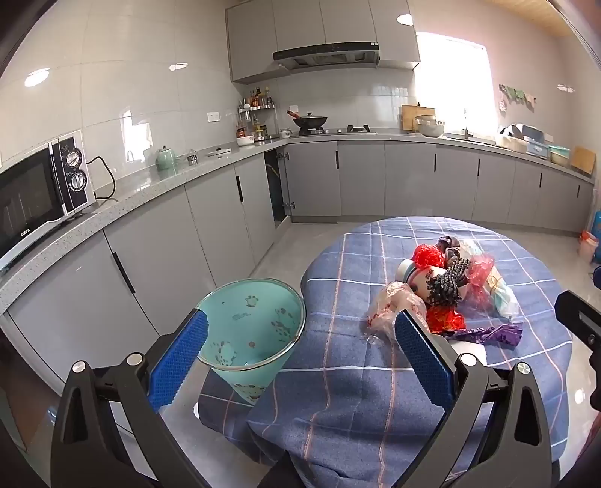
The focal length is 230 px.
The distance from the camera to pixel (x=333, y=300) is 14.5 inches.
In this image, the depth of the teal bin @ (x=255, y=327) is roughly 20.3 inches.
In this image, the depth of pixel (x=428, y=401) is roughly 7.4 inches.
